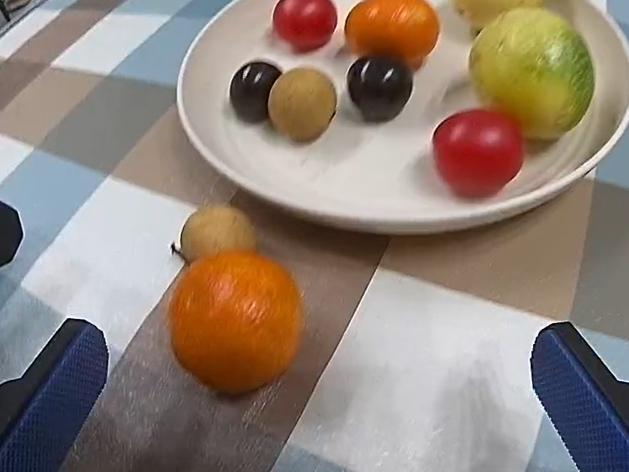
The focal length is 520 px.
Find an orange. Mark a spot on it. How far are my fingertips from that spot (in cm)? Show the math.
Where the fingertips would meet: at (324, 328), depth ~ 12.9 cm
Orange: at (236, 315), depth ~ 13.4 cm
Forward = object depth - fingertip depth = 13.4 - 12.9 = 0.5 cm
Right of the fingertips ~ -2.3 cm
Down from the fingertips ~ -0.2 cm
Distance = sqrt(forward**2 + right**2 + down**2) = sqrt(0.5**2 + (-2.3)**2 + (-0.2)**2) = 2.4 cm
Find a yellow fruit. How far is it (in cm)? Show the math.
Pixel: (218, 228)
Opposite edges: (180, 237), (252, 223)
Span in the image = sqrt((252 - 180)**2 + (237 - 223)**2) = 73 px
Actual span ~ 2.5 cm
Depth = focal length * actual span / span in the image = 520 * 2.5 / 73 = 17.8 cm
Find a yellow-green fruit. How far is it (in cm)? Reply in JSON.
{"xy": [531, 65], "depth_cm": 17.1}
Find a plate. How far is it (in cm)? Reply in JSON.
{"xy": [362, 175], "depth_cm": 20.4}
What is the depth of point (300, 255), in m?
0.187
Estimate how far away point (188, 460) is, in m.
0.140
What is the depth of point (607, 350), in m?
0.141
